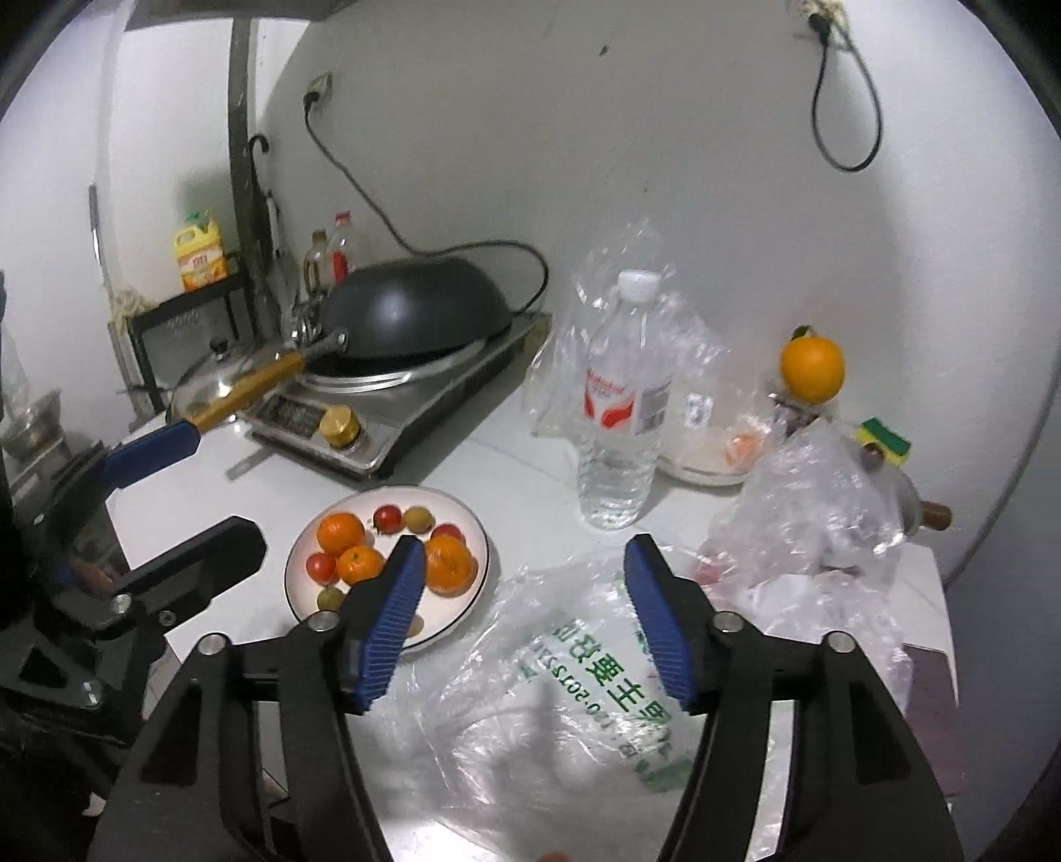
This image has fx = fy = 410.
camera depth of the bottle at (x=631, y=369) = 29 cm
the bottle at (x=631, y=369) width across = 7 cm
